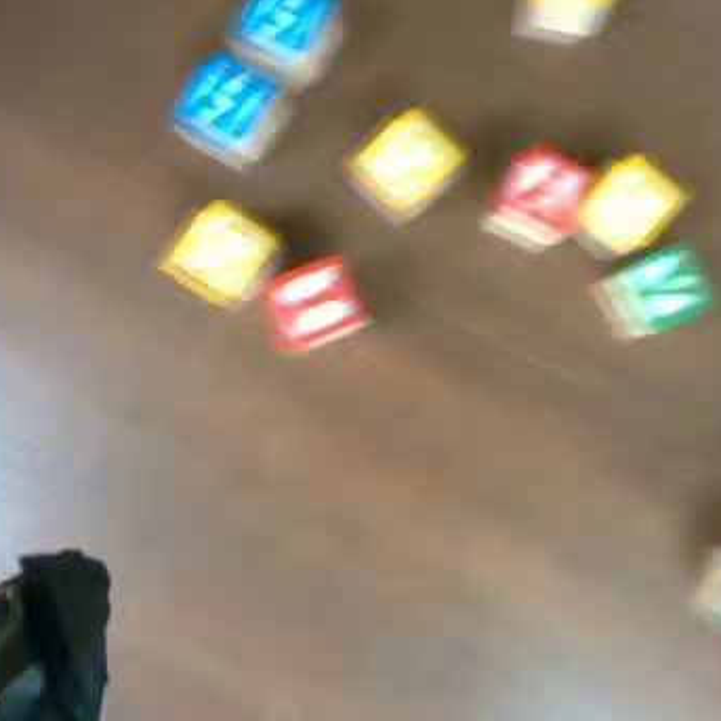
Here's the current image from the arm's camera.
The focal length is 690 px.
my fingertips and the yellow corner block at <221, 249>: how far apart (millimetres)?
222
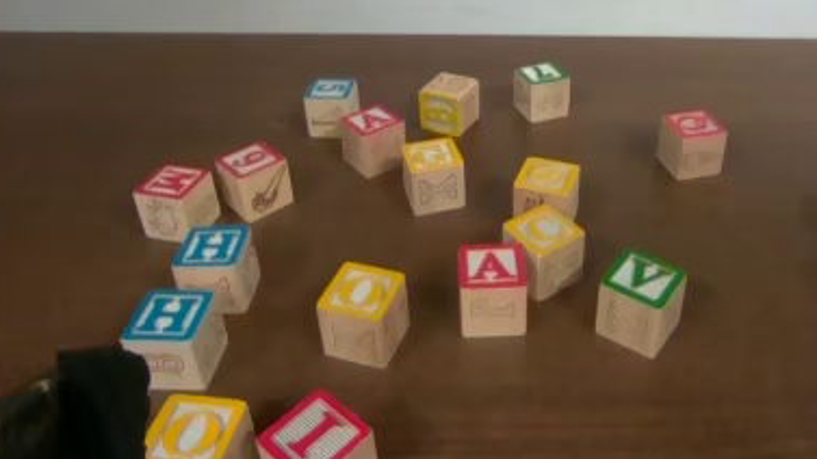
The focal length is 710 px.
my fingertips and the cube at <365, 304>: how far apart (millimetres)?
215
